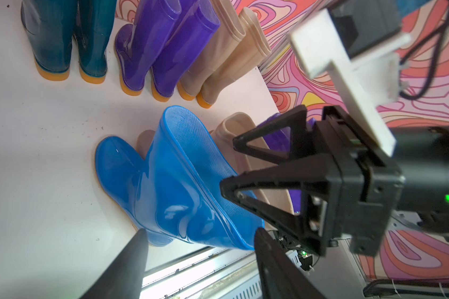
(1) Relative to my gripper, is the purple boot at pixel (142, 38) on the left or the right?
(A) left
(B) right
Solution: A
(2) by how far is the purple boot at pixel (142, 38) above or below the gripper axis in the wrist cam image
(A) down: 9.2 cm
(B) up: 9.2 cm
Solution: B
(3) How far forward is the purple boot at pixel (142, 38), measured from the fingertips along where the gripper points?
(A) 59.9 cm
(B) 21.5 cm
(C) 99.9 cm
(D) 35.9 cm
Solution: D
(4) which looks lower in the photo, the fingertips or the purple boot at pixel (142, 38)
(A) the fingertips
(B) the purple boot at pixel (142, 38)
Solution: A
